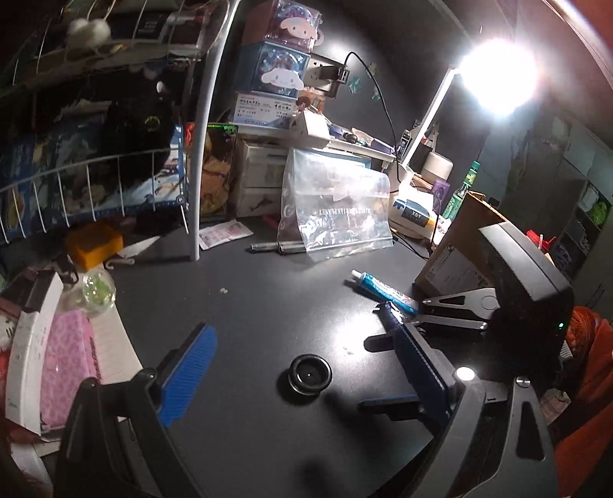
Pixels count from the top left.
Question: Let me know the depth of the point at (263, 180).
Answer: Approx. 0.363m

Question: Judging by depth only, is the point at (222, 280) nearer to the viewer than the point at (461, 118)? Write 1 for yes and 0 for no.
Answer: 1

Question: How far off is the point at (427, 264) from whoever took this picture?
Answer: Approx. 0.345m

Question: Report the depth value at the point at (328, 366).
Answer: Approx. 0.205m

